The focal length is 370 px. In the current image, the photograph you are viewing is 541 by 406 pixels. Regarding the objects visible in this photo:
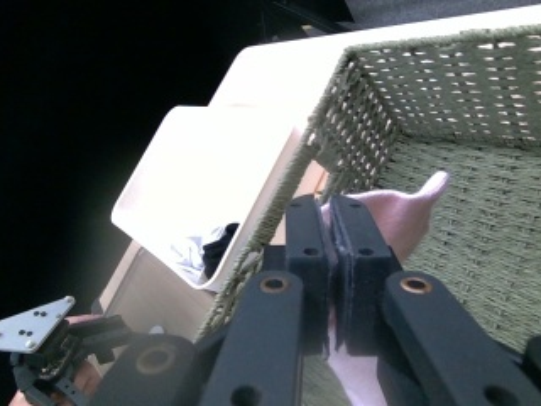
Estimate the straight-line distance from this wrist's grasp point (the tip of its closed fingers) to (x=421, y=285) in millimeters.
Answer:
44

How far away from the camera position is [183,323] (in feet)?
1.502

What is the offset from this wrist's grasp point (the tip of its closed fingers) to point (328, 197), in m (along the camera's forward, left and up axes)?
(0.198, -0.035, 0.013)

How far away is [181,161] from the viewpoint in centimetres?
55.7

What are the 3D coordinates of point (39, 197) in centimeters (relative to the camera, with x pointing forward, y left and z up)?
(119.9, 73.2, 1.9)

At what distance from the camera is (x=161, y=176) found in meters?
0.573

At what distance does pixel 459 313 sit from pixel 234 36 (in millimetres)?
1592

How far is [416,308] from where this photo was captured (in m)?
0.064

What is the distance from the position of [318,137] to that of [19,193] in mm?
1195

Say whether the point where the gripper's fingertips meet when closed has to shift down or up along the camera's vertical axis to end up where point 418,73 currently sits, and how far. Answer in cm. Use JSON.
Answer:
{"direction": "up", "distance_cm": 10.6}

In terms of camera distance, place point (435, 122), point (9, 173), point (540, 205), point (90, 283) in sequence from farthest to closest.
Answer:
point (90, 283)
point (9, 173)
point (435, 122)
point (540, 205)

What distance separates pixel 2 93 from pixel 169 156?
0.835 metres

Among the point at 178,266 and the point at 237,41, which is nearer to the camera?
the point at 178,266

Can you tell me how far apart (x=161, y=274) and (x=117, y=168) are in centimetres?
90.7

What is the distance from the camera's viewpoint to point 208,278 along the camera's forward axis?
37.9 cm

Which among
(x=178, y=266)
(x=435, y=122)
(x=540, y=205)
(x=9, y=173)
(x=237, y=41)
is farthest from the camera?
(x=237, y=41)

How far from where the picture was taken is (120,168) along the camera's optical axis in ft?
4.376

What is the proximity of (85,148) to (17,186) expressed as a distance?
227mm

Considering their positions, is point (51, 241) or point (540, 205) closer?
point (540, 205)

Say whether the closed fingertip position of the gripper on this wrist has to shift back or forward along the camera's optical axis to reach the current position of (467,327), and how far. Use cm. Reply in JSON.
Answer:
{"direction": "back", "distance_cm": 5.4}

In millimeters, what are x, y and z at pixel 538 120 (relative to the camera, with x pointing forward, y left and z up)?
(249, -190, 58)

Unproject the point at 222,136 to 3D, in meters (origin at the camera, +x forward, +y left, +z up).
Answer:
(0.510, 0.065, 0.092)

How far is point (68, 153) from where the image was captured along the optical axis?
1221 mm

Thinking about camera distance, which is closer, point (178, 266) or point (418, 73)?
point (418, 73)

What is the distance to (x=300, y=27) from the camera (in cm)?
155.0

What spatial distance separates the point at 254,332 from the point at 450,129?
313mm

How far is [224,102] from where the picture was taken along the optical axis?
634mm
